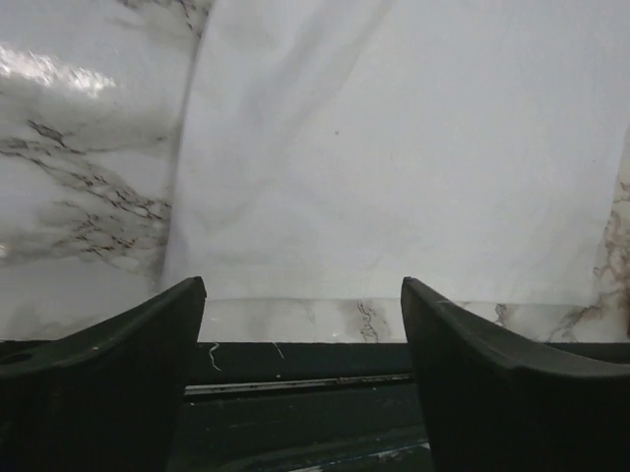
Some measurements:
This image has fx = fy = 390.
Q: Estimate the left/right move needed to align the gripper with the fabric at (372, 143). Reply in plain English.
A: Estimate: 44 mm to the right.
Q: How far forward must the end effector still travel before its fingertips draw level with the fabric at (372, 143)? Reply in plain English.
A: Roughly 140 mm.
